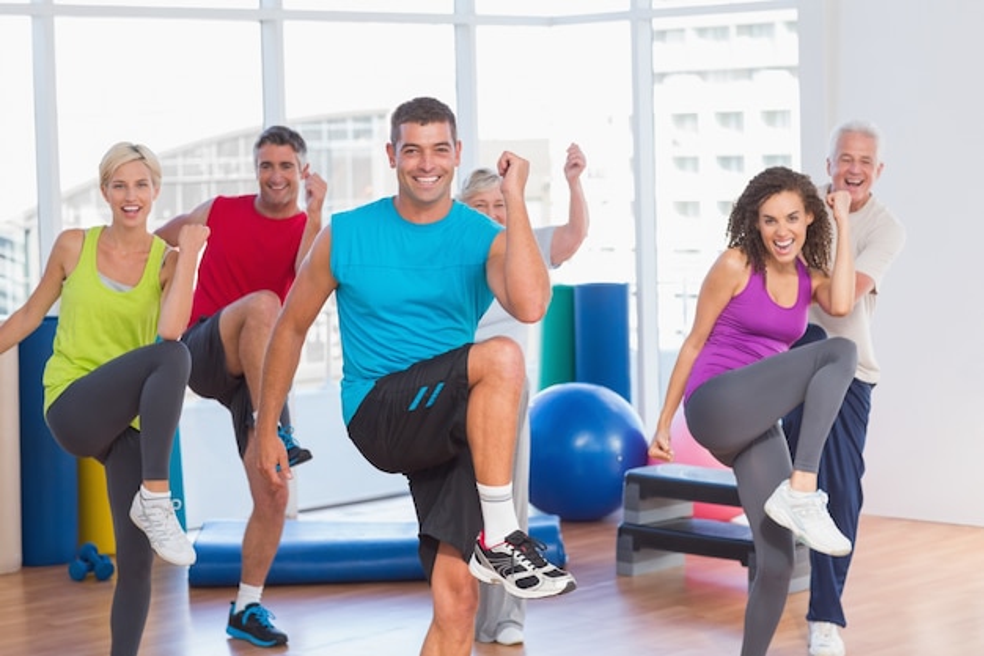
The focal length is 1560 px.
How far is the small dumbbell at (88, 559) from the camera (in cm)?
649.2
